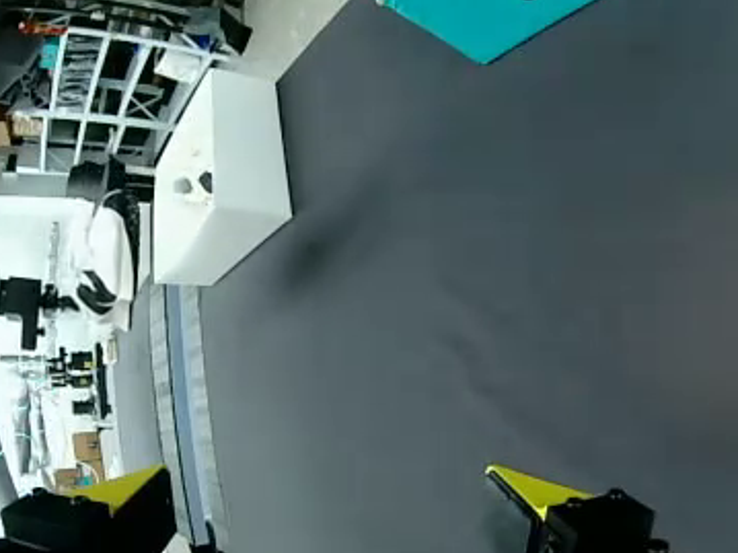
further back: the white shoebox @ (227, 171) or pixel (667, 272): the white shoebox @ (227, 171)
